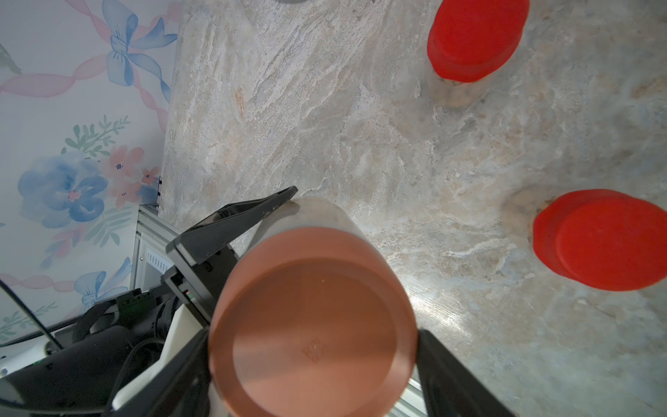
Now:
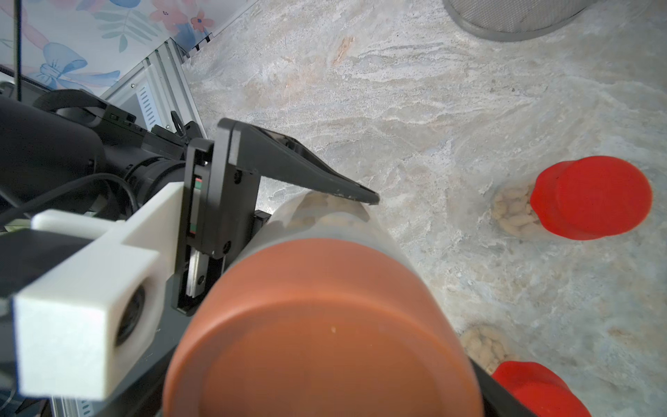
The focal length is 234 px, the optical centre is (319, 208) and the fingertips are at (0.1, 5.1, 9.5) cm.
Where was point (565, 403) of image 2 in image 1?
[610, 209]
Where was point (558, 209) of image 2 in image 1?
[458, 62]
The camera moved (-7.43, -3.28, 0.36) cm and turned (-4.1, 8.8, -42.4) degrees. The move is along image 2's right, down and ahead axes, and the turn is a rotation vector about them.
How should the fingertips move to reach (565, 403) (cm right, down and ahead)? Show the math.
Same point in image 1: (610, 209)
Lens distortion: small
Without the rotation = (610, 209) rotated by (4.1, -8.8, 42.4) degrees = (474, 348)
Parallax in x = 474 - 565 = -91 px
Pixels from centre = 474 - 319 = 155 px
Depth = (focal length * move right - pixels from centre * move ahead) / parallax = (234 * (-7.43) - 155 * 0.36) / (-91) = (-1738.62 - 55.8) / (-91) = -1794.42 / (-91) = 19.7 cm
Right of the camera ~ 20.8 cm
Down from the camera ~ 15.3 cm
From the fingertips = (right, down, depth) - fingertips = (20.8, 15.3, 19.7) - (0.1, 5.1, 9.5) = (20.7, 10.2, 10.2) cm
Between the fingers? no
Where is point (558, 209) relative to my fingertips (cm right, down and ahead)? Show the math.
Same point in image 1: (458, 62)
Lens distortion: small, but non-square pixels can throw off triangulation
Depth ~ 21.0 cm
Right of the camera ~ 21.6 cm
Down from the camera ~ 0.1 cm
From the fingertips = (right, down, depth) - fingertips = (21.6, 0.1, 21.0) - (0.1, 5.1, 9.5) = (21.5, -5.0, 11.5) cm
Between the fingers? no
